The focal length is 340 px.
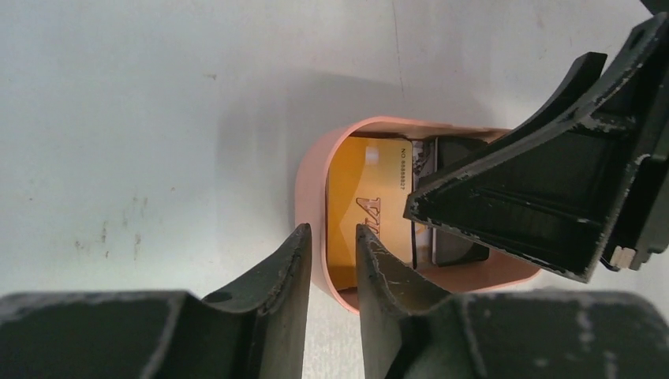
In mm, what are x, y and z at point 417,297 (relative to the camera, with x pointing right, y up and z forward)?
(18, -23, 73)

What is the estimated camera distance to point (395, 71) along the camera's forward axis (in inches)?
8.89

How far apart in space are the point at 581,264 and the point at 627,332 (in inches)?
5.02

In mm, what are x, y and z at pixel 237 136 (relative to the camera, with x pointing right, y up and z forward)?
(-52, 28, 178)

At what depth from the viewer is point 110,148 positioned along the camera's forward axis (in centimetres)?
15.1

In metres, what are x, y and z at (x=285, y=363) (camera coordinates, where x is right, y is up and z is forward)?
(-0.010, -0.035, 0.068)

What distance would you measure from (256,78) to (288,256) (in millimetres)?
116

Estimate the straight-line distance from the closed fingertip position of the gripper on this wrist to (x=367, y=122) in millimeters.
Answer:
57

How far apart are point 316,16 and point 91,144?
0.135m

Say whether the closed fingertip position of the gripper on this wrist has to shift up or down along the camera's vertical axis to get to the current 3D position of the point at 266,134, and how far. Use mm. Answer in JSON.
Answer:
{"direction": "up", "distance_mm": 48}

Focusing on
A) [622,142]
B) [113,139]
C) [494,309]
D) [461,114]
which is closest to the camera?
[494,309]

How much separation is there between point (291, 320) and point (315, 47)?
0.545 feet

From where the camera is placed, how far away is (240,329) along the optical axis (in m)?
0.046

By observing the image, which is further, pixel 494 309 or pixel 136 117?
pixel 136 117

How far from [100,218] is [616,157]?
0.216m

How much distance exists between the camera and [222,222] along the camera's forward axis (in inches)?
6.91

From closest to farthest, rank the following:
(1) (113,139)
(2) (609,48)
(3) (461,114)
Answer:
1. (1) (113,139)
2. (3) (461,114)
3. (2) (609,48)

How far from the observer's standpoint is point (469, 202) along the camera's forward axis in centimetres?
16.0

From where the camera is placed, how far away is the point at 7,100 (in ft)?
0.442

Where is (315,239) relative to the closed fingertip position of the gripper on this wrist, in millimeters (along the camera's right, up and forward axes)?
(-9, -6, 18)

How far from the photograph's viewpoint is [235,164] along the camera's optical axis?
17.8 centimetres

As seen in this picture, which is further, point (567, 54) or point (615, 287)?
point (615, 287)

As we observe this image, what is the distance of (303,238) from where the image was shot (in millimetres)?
122

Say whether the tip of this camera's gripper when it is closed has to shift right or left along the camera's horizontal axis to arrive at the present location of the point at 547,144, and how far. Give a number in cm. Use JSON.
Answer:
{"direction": "right", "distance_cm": 9.1}

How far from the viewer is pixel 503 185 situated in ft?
0.499

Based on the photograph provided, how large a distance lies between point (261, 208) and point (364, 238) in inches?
3.20

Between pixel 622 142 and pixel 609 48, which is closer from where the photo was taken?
pixel 622 142
